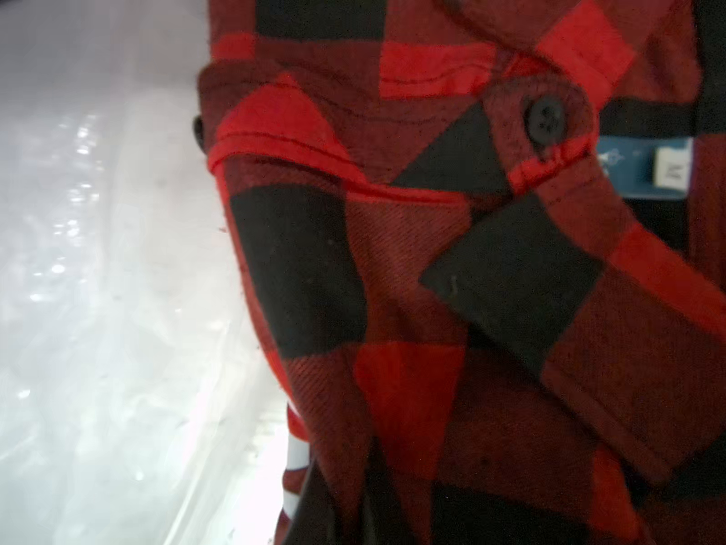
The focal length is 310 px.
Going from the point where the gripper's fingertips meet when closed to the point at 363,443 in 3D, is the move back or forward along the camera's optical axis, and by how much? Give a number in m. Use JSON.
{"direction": "back", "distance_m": 0.019}

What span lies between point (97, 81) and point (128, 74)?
0.60 inches

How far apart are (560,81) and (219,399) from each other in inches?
6.07

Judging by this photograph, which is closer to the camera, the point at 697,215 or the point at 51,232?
the point at 697,215

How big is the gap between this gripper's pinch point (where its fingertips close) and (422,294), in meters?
0.050

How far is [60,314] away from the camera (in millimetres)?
124

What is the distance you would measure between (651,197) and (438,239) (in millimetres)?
66

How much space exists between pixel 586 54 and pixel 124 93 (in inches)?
6.84

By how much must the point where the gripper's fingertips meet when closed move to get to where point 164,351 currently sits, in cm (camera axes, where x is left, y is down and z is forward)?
(7.7, -1.9, 2.7)

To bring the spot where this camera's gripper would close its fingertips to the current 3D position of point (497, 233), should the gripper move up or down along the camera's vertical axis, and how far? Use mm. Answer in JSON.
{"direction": "up", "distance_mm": 61}

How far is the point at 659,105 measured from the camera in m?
0.100

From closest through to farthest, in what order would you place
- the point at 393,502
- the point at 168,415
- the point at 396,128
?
the point at 393,502 < the point at 396,128 < the point at 168,415

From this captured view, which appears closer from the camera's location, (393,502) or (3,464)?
(393,502)

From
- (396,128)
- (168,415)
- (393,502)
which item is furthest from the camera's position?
(168,415)

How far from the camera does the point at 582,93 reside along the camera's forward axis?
9.1cm

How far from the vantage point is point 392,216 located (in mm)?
92

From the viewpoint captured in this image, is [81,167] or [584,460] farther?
[81,167]

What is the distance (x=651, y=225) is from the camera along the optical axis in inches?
3.91

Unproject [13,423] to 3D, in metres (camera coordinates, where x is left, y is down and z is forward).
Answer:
(0.153, 0.062, 0.123)

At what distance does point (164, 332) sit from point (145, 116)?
88 millimetres

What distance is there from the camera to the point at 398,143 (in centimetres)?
9.0

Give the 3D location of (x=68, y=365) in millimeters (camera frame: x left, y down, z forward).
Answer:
(128, 38, 123)

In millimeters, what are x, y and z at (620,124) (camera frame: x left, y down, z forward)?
(-79, -43, 100)

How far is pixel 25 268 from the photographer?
0.126 metres

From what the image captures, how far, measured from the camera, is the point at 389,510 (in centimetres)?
6.5

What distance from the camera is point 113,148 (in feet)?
0.415

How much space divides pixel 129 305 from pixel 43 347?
0.044 meters
